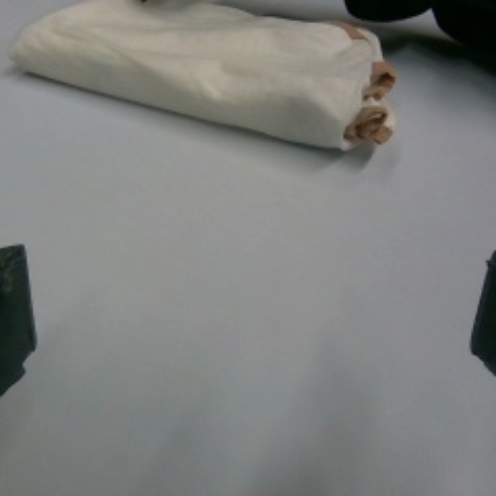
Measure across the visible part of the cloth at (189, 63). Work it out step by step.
True span: about 22.5 cm
Endpoints: (17, 38), (387, 92)
Span in the image = sqrt((387 - 17)^2 + (92 - 38)^2) = 374 px
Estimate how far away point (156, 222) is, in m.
0.196
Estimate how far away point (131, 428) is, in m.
0.133
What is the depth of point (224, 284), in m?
0.174
